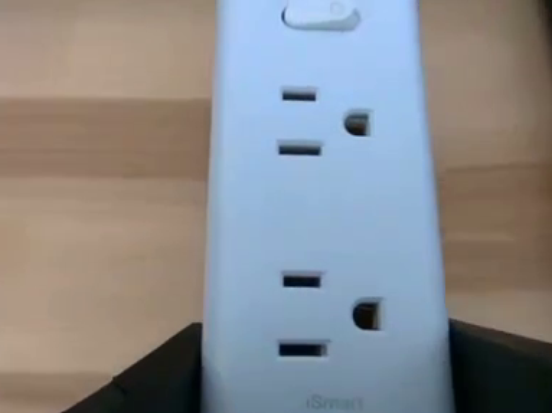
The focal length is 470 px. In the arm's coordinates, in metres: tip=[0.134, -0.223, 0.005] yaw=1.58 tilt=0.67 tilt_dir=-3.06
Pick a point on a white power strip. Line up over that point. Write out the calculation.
White power strip: pixel (326, 243)
Where the gripper would land: (307, 338)
Error right in the image ≈ 0.003 m
Error up in the image ≈ 0.013 m
Image right, in the arm's axes = (cos(yaw), sin(yaw)) = (cos(1.58), sin(1.58)) = (-0.009, 1.000)
Image up, in the arm's axes = (-sin(yaw), cos(yaw)) = (-1.000, -0.009)
Move = error right × image right + error up × image up = 0.003 × (-0.009, 1.000) + 0.013 × (-1.000, -0.009) = (-0.013, 0.003) m
New position = tip + move = (0.134, -0.223) + (-0.013, 0.003) = (0.121, -0.220) m
Length of the move = √((-0.013)² + 0.003²) = 0.013 m
Lined up before moving (within 0.02 m)? 0.013 < 0.02, so yes
